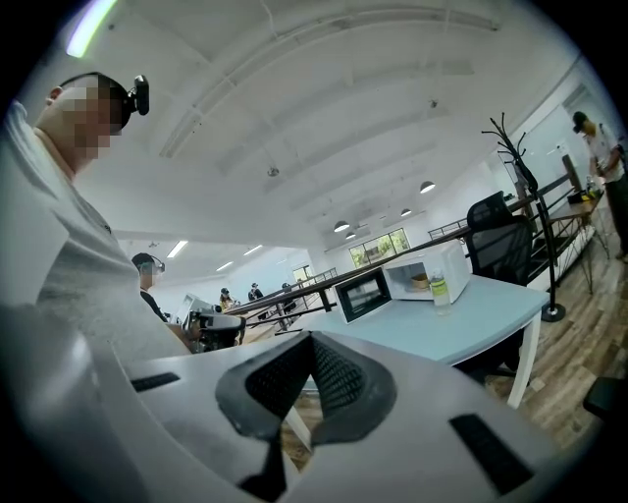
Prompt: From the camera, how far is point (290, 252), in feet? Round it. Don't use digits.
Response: Nineteen feet.

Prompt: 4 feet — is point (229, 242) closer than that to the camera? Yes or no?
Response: No.

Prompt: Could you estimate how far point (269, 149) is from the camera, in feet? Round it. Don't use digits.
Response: Eight feet.

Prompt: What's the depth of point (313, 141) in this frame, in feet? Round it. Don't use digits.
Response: Nine feet.

